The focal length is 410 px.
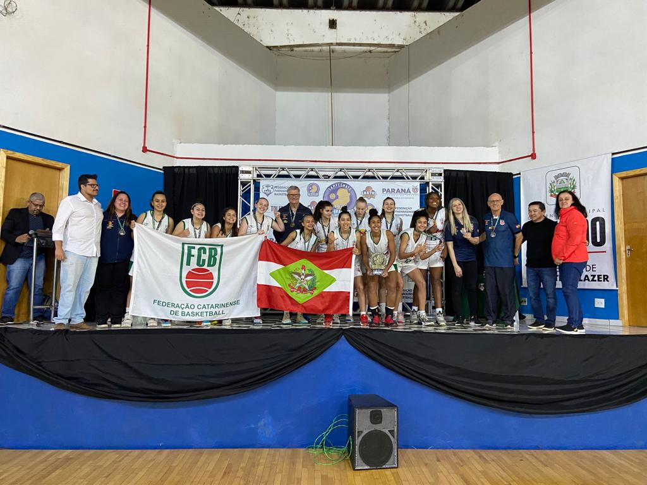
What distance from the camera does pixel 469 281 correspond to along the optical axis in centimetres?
469

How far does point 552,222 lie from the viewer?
438 centimetres

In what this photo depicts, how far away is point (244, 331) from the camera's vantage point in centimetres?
352

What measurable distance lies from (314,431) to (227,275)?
1732mm

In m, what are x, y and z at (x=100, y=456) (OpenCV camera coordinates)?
(-1.71, 1.64, 3.13)

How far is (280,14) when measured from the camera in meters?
9.69

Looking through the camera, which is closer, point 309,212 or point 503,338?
point 503,338

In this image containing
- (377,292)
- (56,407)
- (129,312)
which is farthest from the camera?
(377,292)

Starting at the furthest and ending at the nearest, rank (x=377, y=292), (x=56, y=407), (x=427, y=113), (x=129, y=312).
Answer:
(x=427, y=113)
(x=377, y=292)
(x=129, y=312)
(x=56, y=407)

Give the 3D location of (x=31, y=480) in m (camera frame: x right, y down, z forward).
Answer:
(-1.93, 1.57, 2.70)

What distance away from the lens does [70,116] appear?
546cm

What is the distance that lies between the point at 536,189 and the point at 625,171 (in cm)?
126

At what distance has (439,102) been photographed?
8445mm

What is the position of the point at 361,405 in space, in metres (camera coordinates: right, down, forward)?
(0.28, 1.18, 2.95)

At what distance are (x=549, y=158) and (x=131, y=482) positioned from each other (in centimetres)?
671

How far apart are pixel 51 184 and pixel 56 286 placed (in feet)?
4.40

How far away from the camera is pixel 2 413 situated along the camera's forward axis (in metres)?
3.26

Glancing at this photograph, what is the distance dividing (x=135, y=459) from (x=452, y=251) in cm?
364

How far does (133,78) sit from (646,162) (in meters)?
7.35

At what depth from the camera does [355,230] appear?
4641 millimetres

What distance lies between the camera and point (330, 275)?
4125 millimetres

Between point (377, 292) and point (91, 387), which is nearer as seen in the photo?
point (91, 387)

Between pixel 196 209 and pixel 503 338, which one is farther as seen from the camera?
pixel 196 209
